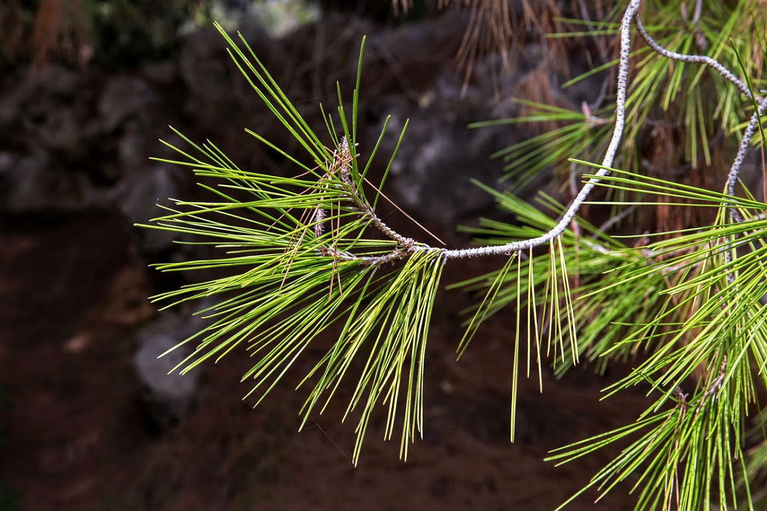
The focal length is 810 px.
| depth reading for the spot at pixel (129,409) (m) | 2.4 |
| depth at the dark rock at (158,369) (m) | 2.4 |
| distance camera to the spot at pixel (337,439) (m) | 1.9 |
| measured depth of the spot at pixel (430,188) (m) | 2.5 |
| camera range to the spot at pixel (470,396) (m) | 2.1 |
